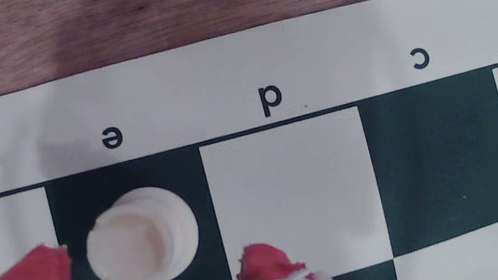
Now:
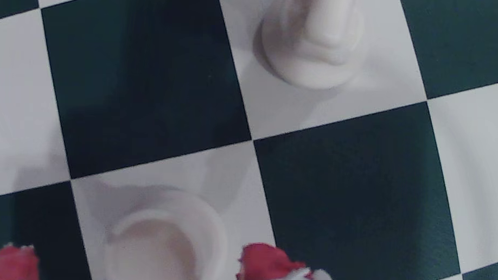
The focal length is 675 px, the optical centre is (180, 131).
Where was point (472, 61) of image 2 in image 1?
out of view
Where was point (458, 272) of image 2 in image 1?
out of view
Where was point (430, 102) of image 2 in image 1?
out of view
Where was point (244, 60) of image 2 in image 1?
out of view
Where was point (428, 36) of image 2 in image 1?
out of view
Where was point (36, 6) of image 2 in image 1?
out of view
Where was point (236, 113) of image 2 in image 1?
out of view
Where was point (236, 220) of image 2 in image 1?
out of view
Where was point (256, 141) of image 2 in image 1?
out of view
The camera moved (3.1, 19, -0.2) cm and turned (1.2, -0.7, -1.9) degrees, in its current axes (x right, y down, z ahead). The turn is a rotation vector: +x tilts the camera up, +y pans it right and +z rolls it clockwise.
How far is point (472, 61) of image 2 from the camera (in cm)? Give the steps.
Match in image 1: out of view, so can't triangulate
Depth ≈ 13.2 cm
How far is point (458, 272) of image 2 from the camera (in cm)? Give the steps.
Match in image 1: out of view, so can't triangulate
Depth ≈ 12.8 cm
